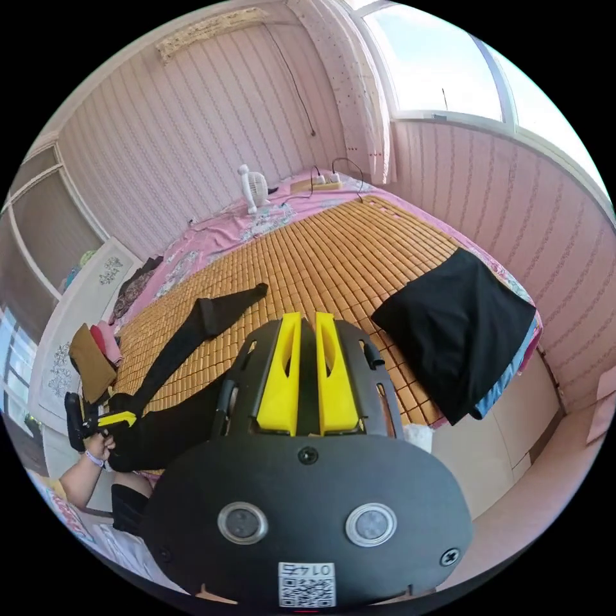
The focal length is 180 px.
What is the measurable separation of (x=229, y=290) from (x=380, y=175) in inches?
55.49

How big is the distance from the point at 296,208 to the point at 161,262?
4.030 ft

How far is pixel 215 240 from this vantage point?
974 millimetres

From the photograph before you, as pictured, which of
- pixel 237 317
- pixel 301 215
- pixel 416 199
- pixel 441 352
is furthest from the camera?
pixel 416 199

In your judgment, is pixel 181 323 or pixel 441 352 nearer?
pixel 441 352

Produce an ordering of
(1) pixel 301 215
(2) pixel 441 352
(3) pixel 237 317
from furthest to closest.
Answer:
(1) pixel 301 215 → (3) pixel 237 317 → (2) pixel 441 352

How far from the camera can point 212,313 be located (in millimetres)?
537

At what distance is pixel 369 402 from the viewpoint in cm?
6.3

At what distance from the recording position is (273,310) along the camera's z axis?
0.478m

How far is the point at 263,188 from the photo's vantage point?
0.974 metres

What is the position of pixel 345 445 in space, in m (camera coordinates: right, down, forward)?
(0.012, 0.040, 0.046)

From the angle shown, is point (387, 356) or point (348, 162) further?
point (348, 162)

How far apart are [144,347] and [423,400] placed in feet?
3.221

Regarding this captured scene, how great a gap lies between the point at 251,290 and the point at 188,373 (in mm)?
314

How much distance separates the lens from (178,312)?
2.135ft

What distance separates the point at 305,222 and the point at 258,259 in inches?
10.58

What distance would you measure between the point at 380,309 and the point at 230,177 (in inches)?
72.24

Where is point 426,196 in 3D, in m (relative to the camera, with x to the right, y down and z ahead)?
(0.908, -0.877, 1.010)

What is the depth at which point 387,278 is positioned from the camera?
0.431 metres

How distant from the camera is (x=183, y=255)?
1.067 meters

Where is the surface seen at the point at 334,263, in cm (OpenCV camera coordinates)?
(8.6, -14.8, 51.8)

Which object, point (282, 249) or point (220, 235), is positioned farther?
point (220, 235)

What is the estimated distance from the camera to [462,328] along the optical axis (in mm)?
247
